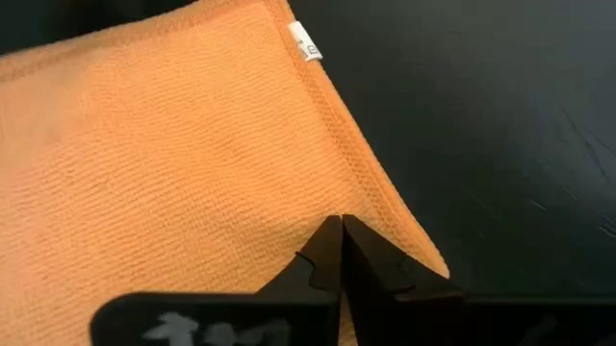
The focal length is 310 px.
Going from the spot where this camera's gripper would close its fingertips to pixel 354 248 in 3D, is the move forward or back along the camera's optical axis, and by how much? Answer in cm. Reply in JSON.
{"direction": "back", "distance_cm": 2.8}

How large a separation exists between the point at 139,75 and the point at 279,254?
8.9 cm

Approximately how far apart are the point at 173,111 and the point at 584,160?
6.78 inches

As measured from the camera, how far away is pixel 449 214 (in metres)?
0.12

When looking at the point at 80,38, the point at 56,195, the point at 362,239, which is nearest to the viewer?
the point at 362,239

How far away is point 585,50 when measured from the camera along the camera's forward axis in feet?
0.51

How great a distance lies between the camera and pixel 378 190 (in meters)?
0.11

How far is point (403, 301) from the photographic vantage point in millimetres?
53

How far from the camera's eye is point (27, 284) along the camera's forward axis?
95mm

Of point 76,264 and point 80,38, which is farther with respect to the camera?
point 80,38

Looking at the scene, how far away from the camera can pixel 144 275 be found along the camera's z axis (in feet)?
0.33

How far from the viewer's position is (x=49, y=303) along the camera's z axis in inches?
3.69

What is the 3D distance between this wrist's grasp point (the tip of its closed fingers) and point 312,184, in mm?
18

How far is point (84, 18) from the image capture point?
5.47 inches

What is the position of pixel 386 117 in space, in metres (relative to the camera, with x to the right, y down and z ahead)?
(0.033, -0.024, 0.133)

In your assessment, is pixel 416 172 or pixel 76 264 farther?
pixel 416 172

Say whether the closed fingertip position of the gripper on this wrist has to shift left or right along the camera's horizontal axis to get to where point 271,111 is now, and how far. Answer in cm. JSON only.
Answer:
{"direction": "left", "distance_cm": 2.5}

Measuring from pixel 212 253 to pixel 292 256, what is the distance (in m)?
0.03

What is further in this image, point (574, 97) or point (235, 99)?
point (574, 97)

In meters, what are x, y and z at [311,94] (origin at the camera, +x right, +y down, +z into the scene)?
(0.001, -0.032, 0.126)

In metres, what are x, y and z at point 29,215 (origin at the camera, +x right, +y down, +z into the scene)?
(-0.093, 0.014, 0.102)

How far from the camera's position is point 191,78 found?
0.12m

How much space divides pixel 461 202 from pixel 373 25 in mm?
92

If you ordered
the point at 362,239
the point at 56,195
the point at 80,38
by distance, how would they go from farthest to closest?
1. the point at 80,38
2. the point at 56,195
3. the point at 362,239

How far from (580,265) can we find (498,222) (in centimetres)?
3.2

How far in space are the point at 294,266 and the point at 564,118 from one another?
14.7 cm

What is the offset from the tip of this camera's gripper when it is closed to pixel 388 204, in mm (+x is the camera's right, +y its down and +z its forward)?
(18, -8, 3)
